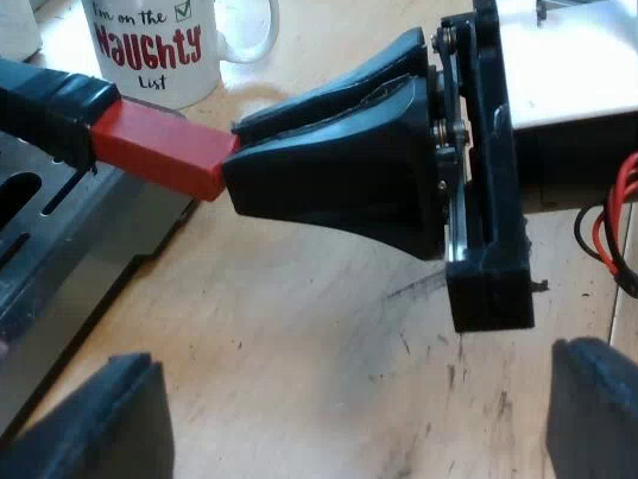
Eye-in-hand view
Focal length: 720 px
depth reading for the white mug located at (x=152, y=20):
438 mm
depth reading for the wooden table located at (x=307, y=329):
375 mm
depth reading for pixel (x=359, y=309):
384 mm
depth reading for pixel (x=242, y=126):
249 mm
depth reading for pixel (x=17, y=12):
494 mm
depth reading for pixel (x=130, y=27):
442 mm
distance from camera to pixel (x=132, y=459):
103 mm
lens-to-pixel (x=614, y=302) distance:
391 mm
